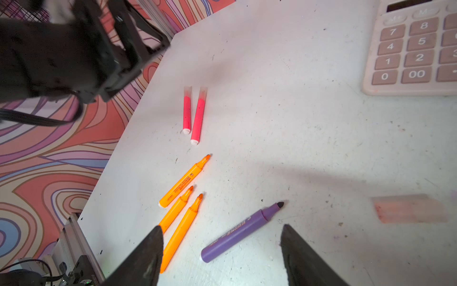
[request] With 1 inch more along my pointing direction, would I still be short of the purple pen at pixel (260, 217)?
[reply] Yes.
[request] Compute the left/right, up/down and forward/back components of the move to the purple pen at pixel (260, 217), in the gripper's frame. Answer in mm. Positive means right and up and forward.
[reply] (49, -64, 62)
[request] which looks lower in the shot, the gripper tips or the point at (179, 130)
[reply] The gripper tips.
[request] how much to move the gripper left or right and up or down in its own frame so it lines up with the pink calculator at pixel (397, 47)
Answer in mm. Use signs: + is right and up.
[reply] (188, 96)
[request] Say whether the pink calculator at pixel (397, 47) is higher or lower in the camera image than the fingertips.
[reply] Higher.
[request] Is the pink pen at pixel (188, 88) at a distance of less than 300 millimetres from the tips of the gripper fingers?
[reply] No.
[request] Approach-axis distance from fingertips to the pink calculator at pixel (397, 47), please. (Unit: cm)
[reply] 12.7
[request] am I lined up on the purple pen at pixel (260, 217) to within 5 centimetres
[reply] No.
